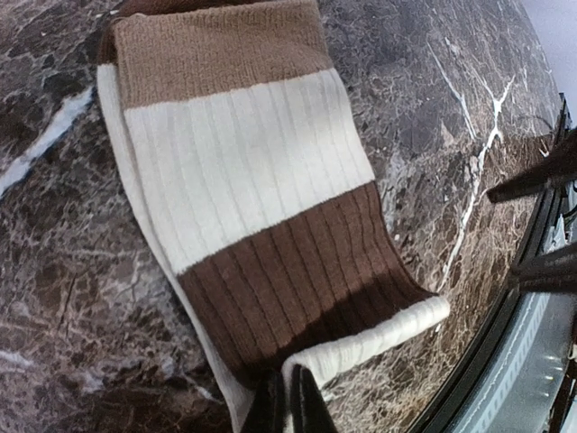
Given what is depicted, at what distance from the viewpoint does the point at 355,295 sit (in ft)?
0.357

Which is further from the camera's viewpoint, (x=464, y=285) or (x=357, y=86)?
(x=464, y=285)

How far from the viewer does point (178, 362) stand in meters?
0.086

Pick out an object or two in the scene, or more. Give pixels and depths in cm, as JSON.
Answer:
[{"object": "marble table", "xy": [72, 271], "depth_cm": 7.3}, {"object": "cream-beige sock", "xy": [251, 199], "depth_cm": 9.1}]

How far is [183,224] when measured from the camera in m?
0.084

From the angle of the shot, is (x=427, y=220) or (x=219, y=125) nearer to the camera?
(x=219, y=125)

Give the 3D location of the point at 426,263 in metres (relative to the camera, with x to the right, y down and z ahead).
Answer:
(0.073, 0.023, 0.142)

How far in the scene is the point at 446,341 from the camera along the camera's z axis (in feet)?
0.499

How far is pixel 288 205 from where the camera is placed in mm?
97

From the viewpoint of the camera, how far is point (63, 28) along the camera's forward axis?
0.070m

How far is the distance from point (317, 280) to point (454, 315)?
0.110m

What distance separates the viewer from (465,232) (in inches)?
6.37

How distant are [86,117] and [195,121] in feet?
0.111

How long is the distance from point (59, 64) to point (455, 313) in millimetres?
217

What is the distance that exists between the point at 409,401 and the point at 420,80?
0.175 m

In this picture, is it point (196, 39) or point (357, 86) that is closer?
point (196, 39)

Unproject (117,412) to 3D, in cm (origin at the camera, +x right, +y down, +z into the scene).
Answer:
(-5.2, 6.2, 7.5)

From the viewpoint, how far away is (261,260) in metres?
0.093
